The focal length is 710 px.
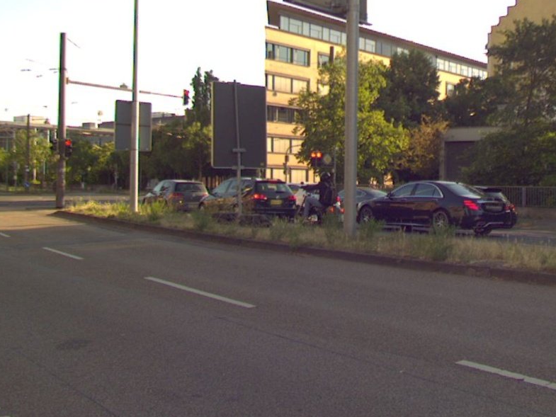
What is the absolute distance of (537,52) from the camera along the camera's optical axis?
96.5ft

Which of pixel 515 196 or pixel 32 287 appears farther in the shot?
pixel 515 196

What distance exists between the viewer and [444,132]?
150 ft

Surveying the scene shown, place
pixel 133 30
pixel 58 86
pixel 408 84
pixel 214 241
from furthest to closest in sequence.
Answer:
pixel 408 84 → pixel 58 86 → pixel 133 30 → pixel 214 241

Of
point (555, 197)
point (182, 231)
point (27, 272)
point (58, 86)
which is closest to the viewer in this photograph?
point (27, 272)

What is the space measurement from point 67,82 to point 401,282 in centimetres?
2716

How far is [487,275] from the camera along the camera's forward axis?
9822mm

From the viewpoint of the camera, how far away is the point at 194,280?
1067 cm

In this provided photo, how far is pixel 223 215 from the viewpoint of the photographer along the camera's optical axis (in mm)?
19315

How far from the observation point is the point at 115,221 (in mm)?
22285

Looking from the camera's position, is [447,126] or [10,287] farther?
[447,126]

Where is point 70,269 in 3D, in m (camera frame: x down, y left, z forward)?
(0.98, 3.43, 12.30)

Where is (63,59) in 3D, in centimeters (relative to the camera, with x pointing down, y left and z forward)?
(-675, 986, 3354)

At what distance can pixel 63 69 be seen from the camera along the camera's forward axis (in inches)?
1325

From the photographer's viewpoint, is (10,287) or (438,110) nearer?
(10,287)

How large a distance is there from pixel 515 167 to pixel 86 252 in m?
20.5

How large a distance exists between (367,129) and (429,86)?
16.9 meters

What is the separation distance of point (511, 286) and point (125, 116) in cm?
1710

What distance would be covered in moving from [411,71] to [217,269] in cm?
4625

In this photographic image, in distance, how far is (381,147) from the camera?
136 ft

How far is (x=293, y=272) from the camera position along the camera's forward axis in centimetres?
1122

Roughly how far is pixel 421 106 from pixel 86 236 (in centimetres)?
4041

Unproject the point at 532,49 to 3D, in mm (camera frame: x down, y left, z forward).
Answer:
(-6812, -11305, 30013)
